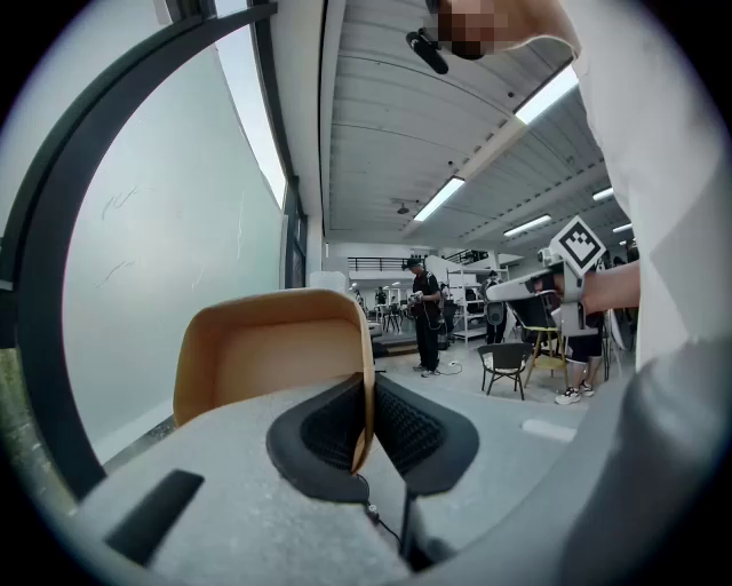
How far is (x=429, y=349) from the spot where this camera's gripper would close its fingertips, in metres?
2.624

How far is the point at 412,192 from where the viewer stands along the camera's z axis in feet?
8.927

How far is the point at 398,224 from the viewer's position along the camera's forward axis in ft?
13.288

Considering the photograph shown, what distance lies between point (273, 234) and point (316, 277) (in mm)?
640

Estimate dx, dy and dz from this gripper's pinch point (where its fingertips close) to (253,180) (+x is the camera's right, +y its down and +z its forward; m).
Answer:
(-0.739, -0.763, 0.776)

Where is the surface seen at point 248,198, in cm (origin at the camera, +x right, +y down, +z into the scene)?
(-72.5, -56.4, 87.0)

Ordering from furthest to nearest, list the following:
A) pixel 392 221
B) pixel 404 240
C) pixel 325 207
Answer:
pixel 404 240 → pixel 392 221 → pixel 325 207

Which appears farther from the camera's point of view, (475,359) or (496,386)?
(475,359)

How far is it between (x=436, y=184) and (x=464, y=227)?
2.208m

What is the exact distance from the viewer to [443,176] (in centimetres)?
225.3

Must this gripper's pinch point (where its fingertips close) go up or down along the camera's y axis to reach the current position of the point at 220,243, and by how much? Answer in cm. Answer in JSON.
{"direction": "up", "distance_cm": 26.5}

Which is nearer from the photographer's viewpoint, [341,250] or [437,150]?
[437,150]

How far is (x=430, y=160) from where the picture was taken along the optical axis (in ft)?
6.345

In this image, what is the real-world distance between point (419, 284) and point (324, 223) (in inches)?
92.03

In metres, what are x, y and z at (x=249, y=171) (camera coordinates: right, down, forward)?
(-0.714, -0.730, 0.813)

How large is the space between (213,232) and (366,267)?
14.170ft

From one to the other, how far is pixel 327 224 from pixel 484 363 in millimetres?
3666

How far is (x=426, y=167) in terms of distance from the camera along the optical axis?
2.079 m

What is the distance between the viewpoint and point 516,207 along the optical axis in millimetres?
2912

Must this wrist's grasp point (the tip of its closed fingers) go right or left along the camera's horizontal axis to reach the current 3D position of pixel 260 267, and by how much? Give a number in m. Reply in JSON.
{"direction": "left", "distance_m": 0.782}

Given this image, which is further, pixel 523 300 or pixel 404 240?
pixel 404 240

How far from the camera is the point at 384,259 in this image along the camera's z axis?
489.3 centimetres

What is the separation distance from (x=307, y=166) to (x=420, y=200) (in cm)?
216.4

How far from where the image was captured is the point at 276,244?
1504 mm

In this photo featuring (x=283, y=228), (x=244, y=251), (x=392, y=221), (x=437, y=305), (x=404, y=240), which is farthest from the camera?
(x=404, y=240)

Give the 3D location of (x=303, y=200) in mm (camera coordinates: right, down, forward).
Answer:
(-945, -1345, 2353)

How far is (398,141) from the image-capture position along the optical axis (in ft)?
5.350
